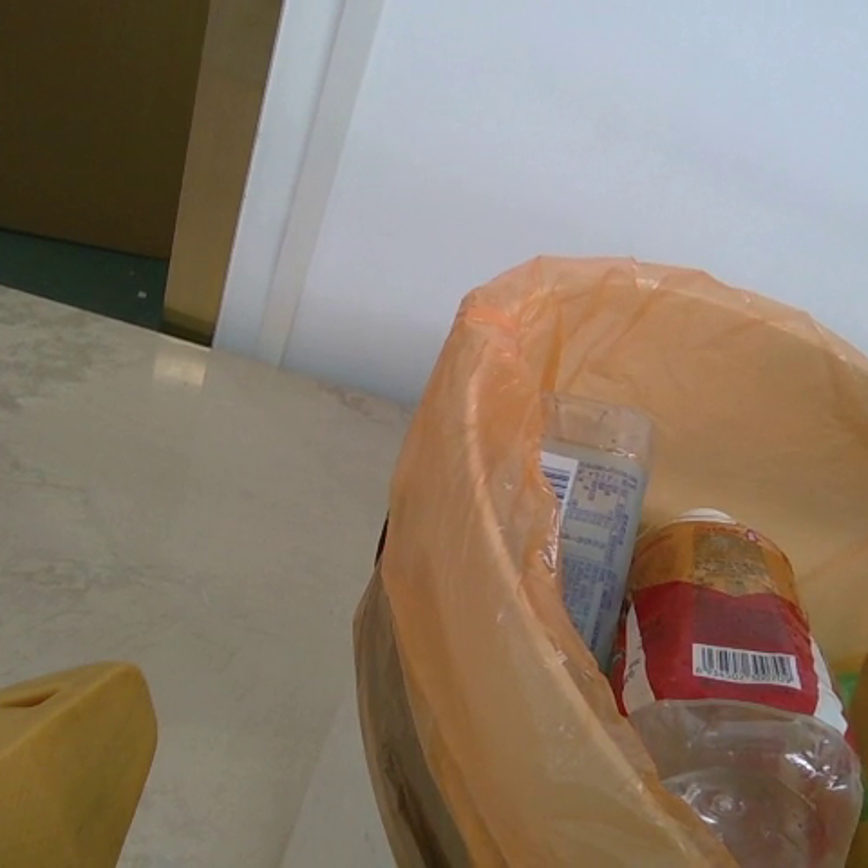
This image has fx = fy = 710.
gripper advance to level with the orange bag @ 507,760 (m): 0.008
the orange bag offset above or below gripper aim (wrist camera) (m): 0.025 down
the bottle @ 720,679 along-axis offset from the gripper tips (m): 0.056
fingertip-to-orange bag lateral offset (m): 0.002 to the right
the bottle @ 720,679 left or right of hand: right
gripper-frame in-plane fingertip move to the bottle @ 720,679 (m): 0.054 to the right and 0.056 down
